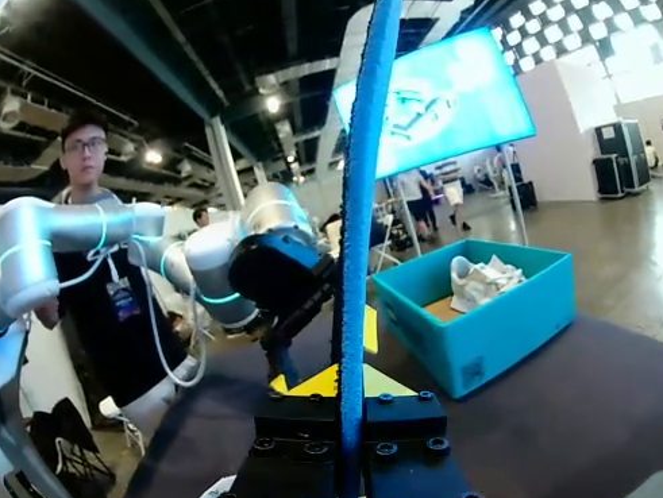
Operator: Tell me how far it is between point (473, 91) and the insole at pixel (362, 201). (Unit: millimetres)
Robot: 1518 millimetres.
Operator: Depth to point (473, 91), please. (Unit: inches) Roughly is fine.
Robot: 45 inches.
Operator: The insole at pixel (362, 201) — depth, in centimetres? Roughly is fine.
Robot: 7 centimetres.
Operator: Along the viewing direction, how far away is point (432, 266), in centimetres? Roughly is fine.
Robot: 72 centimetres.
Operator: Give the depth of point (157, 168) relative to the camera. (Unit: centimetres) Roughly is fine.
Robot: 576 centimetres.
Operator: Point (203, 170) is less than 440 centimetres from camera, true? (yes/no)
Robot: No.
